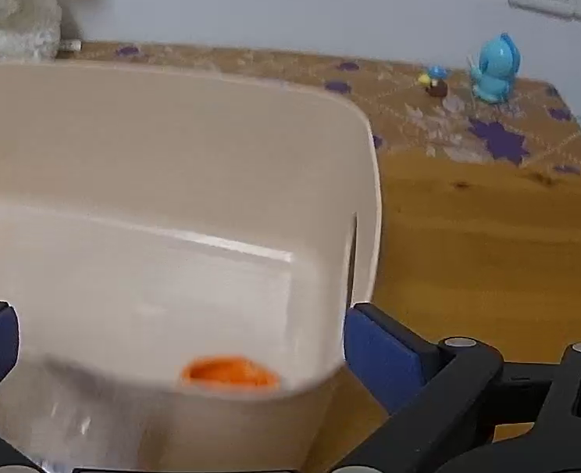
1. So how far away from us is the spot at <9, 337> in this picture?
11.5 cm.
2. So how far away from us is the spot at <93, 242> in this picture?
37.8 cm.
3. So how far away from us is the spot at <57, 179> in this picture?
37.9 cm.
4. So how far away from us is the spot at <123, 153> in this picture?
36.0 cm.
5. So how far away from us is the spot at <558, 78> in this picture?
65.0 cm.
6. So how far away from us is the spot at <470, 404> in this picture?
8.1 cm.
